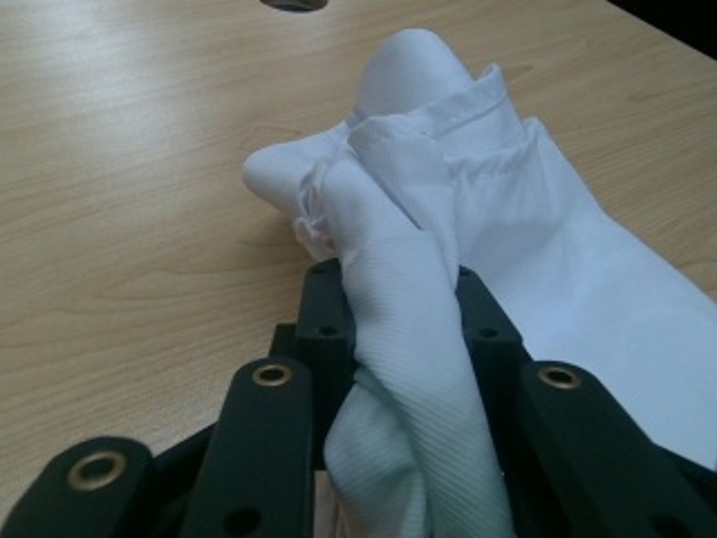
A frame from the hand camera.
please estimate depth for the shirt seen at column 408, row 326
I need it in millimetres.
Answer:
roughly 81 mm
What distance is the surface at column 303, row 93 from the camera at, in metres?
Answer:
roughly 0.255 m
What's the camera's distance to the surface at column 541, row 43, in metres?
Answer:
roughly 0.335 m
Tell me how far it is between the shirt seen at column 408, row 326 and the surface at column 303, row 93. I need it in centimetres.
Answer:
roughly 20.6 cm
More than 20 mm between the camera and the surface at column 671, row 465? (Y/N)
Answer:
Y
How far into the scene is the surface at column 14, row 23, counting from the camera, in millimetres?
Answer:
roughly 255 mm
